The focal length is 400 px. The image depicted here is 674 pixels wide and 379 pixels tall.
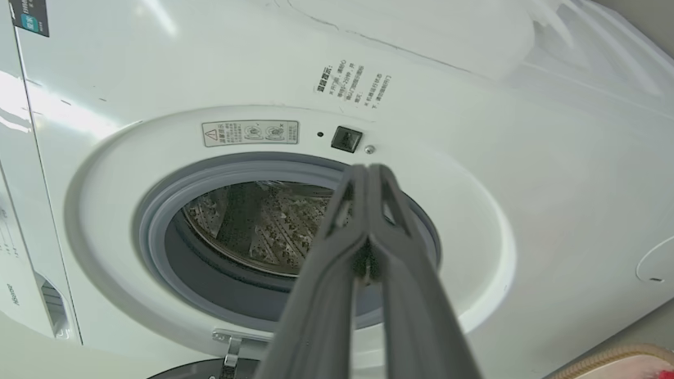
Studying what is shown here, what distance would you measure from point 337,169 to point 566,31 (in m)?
0.338

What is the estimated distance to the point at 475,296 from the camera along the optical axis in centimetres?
50.6

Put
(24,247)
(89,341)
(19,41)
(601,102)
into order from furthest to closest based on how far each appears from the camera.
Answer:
(89,341) → (24,247) → (601,102) → (19,41)

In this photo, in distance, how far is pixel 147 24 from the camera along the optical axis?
255 mm

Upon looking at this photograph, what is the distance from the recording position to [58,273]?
0.492m

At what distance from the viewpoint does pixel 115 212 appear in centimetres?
42.2

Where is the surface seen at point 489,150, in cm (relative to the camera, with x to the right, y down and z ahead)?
(12.2, -3.2, 31.3)

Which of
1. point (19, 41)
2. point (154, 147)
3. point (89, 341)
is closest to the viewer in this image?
point (19, 41)

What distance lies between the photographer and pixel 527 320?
1.669 ft

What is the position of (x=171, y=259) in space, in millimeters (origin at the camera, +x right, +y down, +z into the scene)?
(-196, 82, 495)

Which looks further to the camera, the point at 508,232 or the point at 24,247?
the point at 24,247

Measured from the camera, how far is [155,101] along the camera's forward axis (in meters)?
0.298

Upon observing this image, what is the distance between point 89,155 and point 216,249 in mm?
293

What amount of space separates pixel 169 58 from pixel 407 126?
0.174 meters

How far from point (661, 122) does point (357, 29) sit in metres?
0.281

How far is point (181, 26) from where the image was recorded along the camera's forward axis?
255 millimetres

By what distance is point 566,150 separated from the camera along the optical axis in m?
0.310

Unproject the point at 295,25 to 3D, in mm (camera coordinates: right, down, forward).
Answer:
(-27, -105, 249)

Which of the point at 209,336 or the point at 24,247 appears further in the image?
the point at 209,336

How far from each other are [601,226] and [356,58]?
29.5 cm

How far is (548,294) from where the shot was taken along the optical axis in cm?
46.2

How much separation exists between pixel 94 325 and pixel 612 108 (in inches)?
26.41
